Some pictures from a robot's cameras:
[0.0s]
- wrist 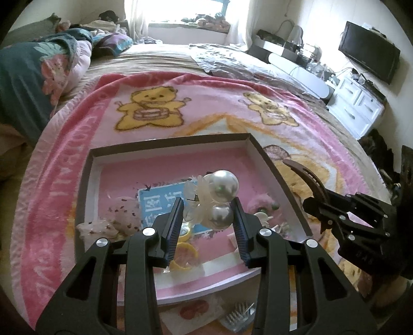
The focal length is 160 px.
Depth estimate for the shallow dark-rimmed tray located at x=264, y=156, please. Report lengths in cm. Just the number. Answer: 27.7
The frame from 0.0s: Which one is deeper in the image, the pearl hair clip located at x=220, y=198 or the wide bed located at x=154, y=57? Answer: wide bed
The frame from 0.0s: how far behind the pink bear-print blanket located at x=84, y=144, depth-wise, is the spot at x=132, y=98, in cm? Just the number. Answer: 13.0
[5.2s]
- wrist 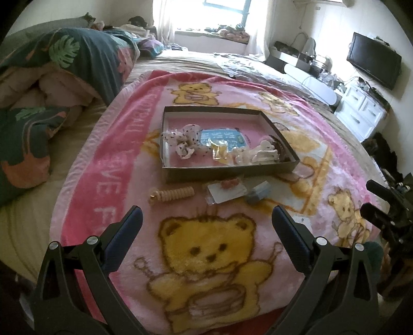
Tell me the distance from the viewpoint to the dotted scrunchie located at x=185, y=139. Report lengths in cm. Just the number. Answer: 32.4
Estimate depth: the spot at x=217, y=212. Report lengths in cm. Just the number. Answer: 25.2
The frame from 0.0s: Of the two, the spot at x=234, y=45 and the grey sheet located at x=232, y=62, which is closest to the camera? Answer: grey sheet located at x=232, y=62
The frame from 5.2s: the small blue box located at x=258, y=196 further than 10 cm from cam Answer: yep
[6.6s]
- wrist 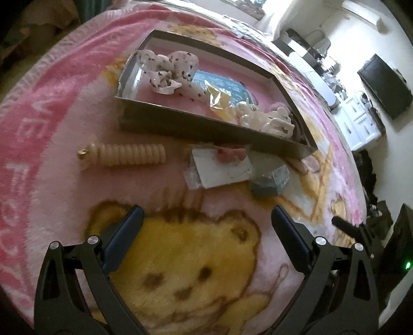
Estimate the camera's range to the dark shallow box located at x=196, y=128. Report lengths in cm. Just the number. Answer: 14.7
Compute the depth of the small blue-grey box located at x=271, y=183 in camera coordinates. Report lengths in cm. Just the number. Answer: 14.6
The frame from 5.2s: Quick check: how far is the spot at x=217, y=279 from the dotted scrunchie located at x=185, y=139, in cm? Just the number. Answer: 26.3
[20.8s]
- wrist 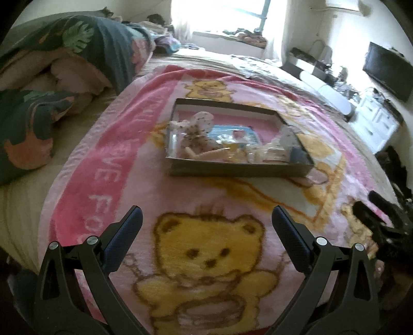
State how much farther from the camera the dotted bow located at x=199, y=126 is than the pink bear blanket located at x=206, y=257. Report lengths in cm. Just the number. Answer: 13.7
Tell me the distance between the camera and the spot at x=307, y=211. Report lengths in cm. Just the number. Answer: 24.1
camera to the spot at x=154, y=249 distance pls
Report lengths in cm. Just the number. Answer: 16.9
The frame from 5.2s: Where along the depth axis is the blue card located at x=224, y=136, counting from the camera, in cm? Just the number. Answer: 39.4
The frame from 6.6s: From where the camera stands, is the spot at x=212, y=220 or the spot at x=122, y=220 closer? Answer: spot at x=122, y=220
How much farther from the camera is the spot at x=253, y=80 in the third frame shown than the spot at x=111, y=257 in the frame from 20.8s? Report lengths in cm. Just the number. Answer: 26.7
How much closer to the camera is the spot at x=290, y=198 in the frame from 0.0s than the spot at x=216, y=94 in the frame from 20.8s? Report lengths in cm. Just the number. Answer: 30.4
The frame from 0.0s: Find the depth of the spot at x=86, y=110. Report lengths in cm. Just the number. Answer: 32.4
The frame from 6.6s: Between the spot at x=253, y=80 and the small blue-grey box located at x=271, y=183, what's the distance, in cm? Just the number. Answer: 29.0
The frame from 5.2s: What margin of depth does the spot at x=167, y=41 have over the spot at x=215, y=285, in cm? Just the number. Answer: 178.8
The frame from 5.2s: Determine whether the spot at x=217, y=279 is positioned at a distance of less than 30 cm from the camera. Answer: yep
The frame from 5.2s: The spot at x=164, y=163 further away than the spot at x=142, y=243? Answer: yep
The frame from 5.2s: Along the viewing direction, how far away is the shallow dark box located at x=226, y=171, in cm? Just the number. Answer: 28.6
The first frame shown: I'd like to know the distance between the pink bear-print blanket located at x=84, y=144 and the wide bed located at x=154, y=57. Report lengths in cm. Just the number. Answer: 75.5
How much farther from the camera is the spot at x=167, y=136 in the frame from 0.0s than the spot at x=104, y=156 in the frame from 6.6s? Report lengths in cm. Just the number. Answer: 20.9
